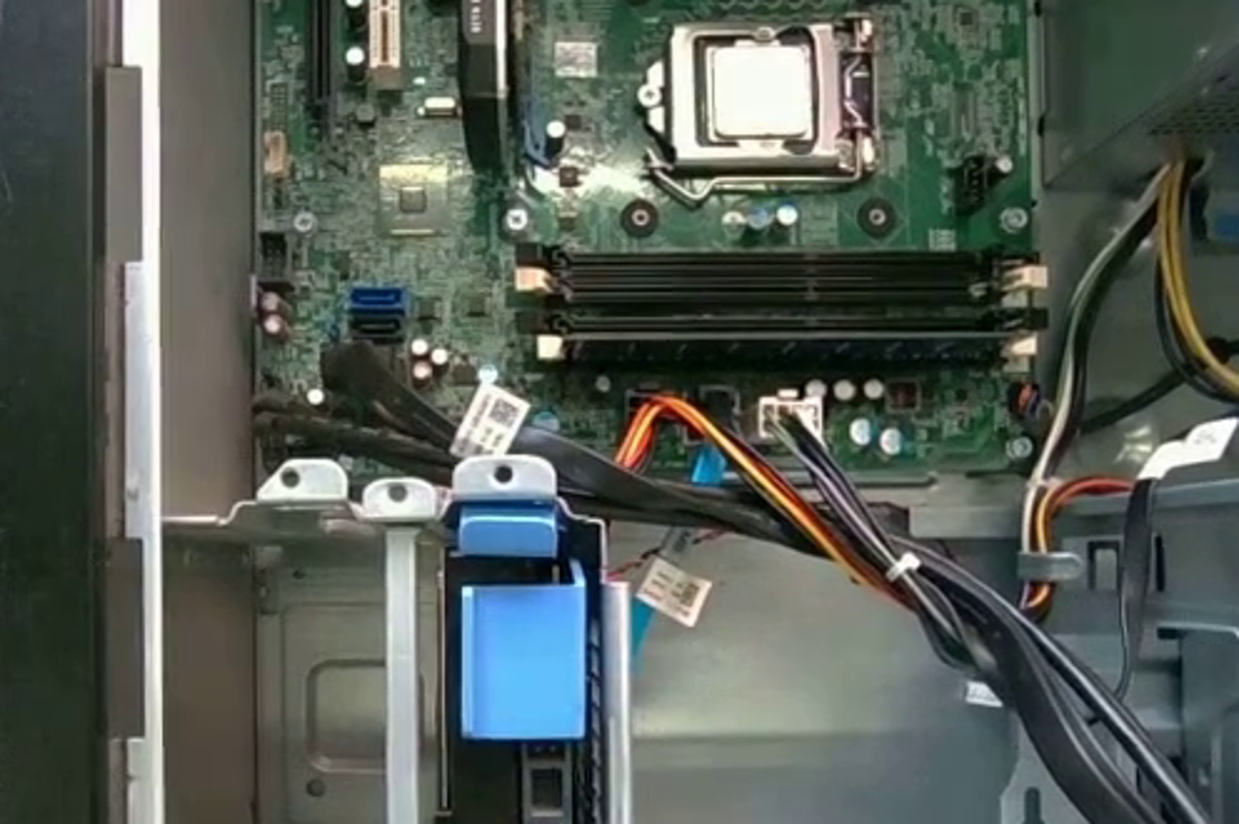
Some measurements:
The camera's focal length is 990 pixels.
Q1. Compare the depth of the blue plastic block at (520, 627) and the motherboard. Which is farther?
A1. motherboard

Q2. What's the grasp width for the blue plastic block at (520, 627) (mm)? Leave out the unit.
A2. 21

